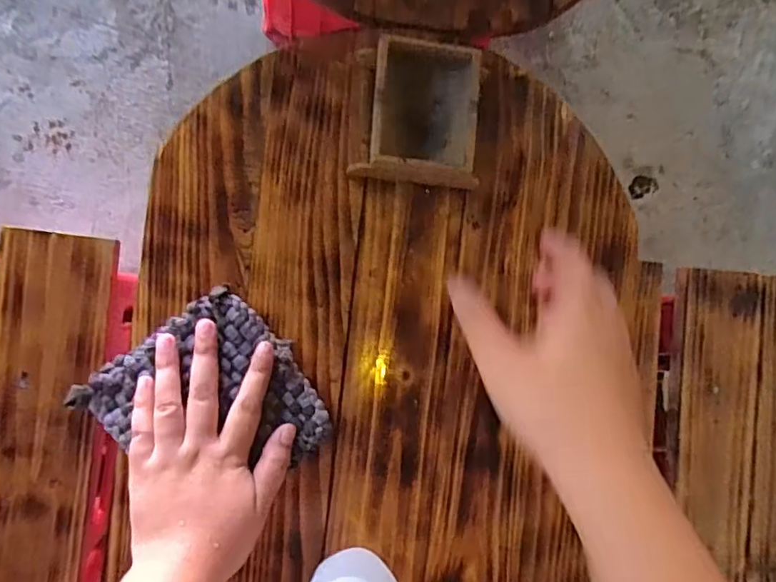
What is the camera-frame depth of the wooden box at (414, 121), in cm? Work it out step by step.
Opposite edges: (413, 37), (413, 183)
True span across the line of sight ≈ 10.6 cm
Apparent span = 183 - 37 = 146 px
Focal length ≈ 540 px
Distance from the camera = focal length × true span / apparent span = 540 × 10.6 / 146 = 39.2 cm
